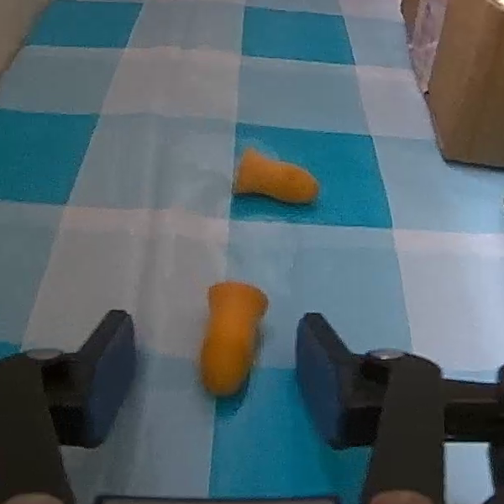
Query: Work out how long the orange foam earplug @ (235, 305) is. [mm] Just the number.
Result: 30
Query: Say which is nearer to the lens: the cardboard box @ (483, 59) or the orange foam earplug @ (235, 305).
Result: orange foam earplug
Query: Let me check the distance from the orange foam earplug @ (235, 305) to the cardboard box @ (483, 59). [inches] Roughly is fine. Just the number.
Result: 5
